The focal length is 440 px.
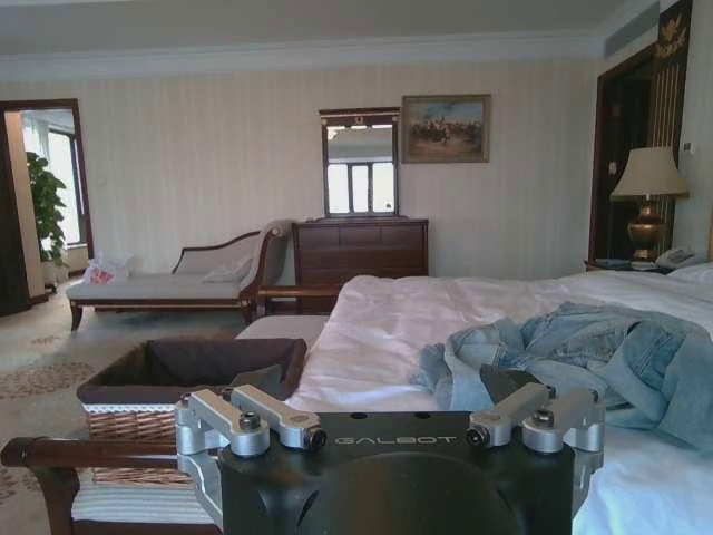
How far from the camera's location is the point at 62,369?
286.7 cm

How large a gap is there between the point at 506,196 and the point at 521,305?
2795 millimetres

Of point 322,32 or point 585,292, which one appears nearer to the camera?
point 585,292

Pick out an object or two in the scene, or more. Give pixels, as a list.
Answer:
- wicker basket (189,385)

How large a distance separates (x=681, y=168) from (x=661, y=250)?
557 mm

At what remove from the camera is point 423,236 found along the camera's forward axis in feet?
12.451

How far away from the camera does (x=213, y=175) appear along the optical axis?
14.143 feet

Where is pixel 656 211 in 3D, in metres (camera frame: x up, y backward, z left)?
(0.406, -2.843, -1.950)

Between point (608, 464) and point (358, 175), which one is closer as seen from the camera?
point (608, 464)

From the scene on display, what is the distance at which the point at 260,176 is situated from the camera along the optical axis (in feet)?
14.072

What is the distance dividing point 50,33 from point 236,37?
5.091 feet

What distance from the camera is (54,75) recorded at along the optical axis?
425.2 cm

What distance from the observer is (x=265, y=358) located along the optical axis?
114.1cm

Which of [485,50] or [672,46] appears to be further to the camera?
[485,50]

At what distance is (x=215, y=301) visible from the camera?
12.109ft

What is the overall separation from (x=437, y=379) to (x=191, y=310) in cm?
344.5

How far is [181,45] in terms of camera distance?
403.9cm

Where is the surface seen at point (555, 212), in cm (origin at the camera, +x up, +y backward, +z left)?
(58.6, -420.2, -189.5)
